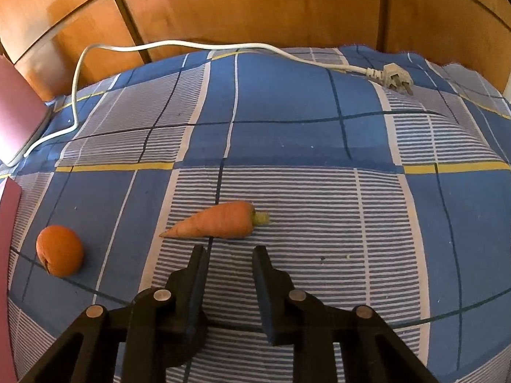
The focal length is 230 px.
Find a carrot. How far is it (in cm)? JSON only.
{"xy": [236, 218], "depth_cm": 12.7}
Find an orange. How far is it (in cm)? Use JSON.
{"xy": [59, 249], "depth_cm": 11.9}
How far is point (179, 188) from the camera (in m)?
0.163
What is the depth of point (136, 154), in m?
0.194
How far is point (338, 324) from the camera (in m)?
0.063
